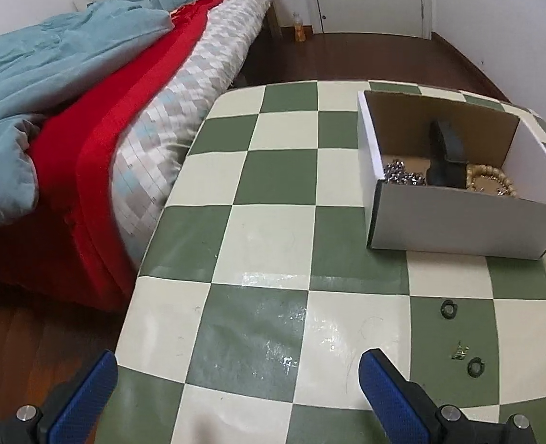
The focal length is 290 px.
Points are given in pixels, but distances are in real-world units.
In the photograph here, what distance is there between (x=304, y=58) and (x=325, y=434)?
1.816m

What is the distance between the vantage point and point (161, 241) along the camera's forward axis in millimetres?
254

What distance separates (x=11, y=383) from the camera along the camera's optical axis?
0.565m

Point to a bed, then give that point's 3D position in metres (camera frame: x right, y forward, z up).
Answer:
(101, 131), at (-0.219, 0.326, 0.129)

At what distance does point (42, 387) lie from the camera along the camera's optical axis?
0.561 metres

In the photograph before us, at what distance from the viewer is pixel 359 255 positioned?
0.216 meters

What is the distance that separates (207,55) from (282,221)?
498mm

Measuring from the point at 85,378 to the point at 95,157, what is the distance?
31.0 centimetres

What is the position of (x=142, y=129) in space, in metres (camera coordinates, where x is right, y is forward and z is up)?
(-0.171, 0.355, 0.130)

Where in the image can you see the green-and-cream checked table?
(259, 322)

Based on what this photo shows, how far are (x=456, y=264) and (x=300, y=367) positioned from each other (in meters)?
0.145

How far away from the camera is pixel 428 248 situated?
203mm

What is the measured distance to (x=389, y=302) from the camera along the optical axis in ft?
0.620

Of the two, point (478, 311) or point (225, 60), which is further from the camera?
point (225, 60)

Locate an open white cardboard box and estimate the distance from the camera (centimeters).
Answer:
(468, 222), 17.2 centimeters

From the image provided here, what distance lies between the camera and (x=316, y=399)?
0.156m

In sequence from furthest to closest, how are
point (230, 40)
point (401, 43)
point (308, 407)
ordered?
point (401, 43)
point (230, 40)
point (308, 407)

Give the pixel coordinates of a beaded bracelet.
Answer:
(493, 181)

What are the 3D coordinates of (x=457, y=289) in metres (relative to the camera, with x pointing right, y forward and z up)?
(0.140, 0.185, -0.044)

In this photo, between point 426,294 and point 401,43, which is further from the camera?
point 401,43

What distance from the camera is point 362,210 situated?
24.3cm
